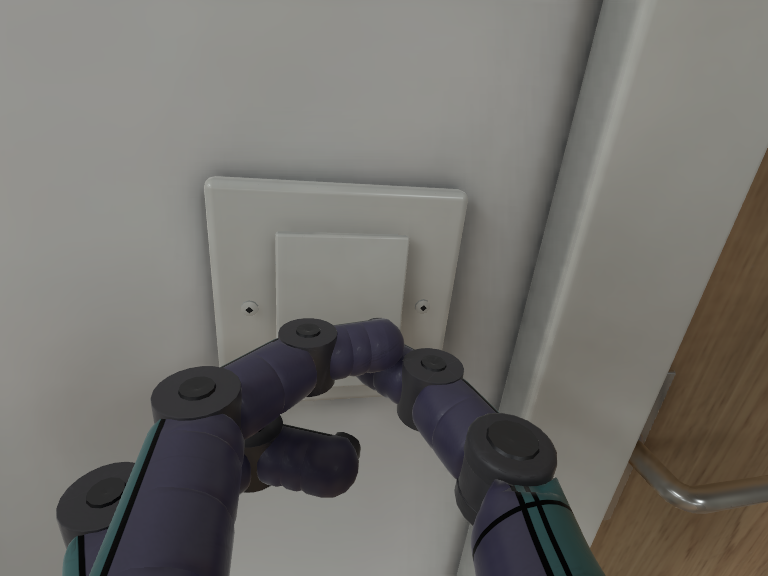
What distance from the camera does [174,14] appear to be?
11.3 centimetres

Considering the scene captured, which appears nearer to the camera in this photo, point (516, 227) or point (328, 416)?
point (516, 227)

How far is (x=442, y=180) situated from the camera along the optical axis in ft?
0.484

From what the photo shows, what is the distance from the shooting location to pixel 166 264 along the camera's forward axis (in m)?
0.141

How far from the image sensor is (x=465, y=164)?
0.147 metres

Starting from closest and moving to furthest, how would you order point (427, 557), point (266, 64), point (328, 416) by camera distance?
1. point (266, 64)
2. point (328, 416)
3. point (427, 557)

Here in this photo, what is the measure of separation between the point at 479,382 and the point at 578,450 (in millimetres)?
55

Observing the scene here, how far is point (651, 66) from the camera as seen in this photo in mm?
123

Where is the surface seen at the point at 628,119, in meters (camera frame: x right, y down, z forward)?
(0.075, -0.052, 0.128)

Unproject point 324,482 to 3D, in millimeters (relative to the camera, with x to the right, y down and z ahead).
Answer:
(-10, 32, 69)

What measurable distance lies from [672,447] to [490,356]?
25.2cm

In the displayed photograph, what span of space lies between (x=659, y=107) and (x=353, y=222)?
10.1 centimetres

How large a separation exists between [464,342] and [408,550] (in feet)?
0.444

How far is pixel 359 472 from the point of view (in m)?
0.200

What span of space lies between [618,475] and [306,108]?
0.216 metres

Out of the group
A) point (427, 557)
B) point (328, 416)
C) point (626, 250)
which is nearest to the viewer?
point (626, 250)

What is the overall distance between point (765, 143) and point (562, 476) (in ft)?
0.507

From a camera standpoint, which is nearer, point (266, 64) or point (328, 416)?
point (266, 64)

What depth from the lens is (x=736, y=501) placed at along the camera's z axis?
260mm

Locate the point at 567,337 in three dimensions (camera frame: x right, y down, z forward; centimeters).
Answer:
(7.0, 1.9, 16.0)

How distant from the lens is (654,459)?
282mm

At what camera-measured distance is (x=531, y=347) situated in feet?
0.556
